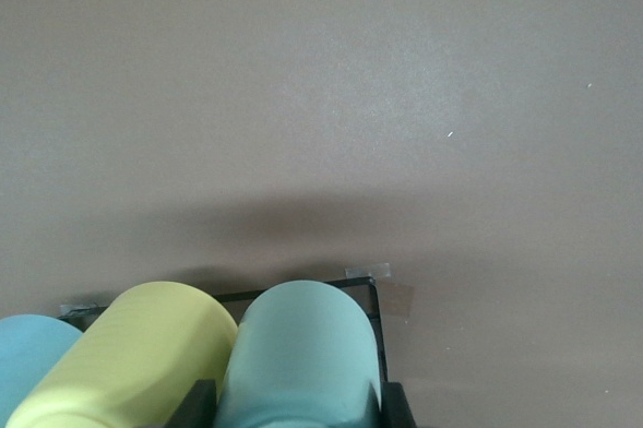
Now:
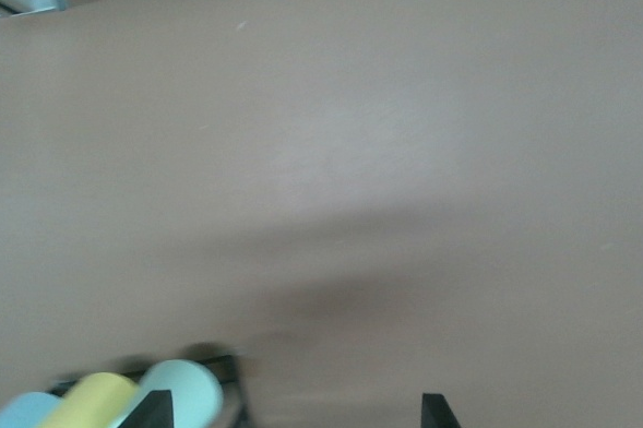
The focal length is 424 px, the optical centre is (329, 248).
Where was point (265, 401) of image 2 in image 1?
[418, 354]
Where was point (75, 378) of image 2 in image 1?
[102, 302]
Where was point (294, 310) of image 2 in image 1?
[490, 201]
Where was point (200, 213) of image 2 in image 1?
[345, 9]
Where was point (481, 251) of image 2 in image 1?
out of view
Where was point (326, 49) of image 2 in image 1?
out of view
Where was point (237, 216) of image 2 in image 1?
[413, 20]
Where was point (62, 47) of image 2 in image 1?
out of view
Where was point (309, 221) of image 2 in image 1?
[542, 37]
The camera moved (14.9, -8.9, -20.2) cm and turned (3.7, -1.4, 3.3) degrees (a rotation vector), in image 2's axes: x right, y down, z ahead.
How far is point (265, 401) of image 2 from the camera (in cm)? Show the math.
Match in image 1: (418, 354)
Lens distortion: small
Without the rotation = (418, 354) rotated by (-3.7, 1.4, -3.3) degrees = (438, 379)
Parallax in x = 438 − 265 = 173 px
Pixels from centre = 438 − 329 = 109 px
Depth = (focal length × move right − pixels from centre × move ahead) ÷ parallax = (424 × 14.9 − 109 × (-20.2)) ÷ 173 = (6317.6 − (-2201.8)) ÷ 173 = 8519.4 ÷ 173 = 49.2 cm
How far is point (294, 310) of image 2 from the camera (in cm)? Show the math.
Match in image 1: (490, 201)
Lens distortion: small
Without the rotation = (490, 201) rotated by (-3.7, 1.4, -3.3) degrees = (499, 219)
Parallax in x = 499 − 294 = 205 px
Pixels from centre = 499 − 329 = 170 px
Depth = (focal length × move right − pixels from centre × move ahead) ÷ parallax = (424 × 14.9 − 170 × (-20.2)) ÷ 205 = (6317.6 − (-3434)) ÷ 205 = 9751.6 ÷ 205 = 47.6 cm
